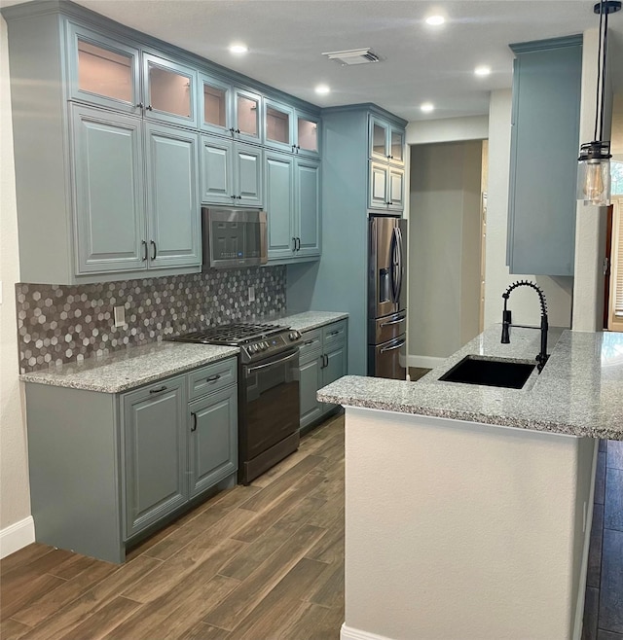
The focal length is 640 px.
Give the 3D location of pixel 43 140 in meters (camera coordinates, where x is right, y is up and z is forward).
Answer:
(-1.27, 0.85, 3.03)

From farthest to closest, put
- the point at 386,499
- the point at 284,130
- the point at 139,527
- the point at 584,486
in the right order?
the point at 284,130, the point at 139,527, the point at 584,486, the point at 386,499

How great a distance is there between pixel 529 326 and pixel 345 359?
1.80 meters

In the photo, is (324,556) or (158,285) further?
(158,285)

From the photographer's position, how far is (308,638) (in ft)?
8.27

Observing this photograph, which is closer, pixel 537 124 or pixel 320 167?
pixel 537 124

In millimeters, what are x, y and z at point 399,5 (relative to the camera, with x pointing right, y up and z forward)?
(417, 1491, 3041)

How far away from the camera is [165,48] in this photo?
3611mm

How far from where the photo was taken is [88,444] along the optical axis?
10.1 ft

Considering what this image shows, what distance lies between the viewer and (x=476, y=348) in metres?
3.66

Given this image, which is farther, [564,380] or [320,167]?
[320,167]

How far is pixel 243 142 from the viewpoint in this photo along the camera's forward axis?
4.41m

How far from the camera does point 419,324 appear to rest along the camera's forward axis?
24.9 ft

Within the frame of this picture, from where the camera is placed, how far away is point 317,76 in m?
4.41

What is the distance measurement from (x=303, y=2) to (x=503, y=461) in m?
2.25

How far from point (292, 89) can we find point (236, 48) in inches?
46.3

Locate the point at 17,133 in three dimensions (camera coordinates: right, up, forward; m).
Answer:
(-1.42, 0.90, 3.10)

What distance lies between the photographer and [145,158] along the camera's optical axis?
11.4ft

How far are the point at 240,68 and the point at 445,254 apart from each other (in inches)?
152

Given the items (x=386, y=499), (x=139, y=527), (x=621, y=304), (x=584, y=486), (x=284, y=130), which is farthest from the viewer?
(x=621, y=304)

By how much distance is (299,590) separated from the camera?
9.42 ft

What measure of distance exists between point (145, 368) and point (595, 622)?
2.36 meters

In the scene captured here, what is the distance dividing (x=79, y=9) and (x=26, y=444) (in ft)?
7.00
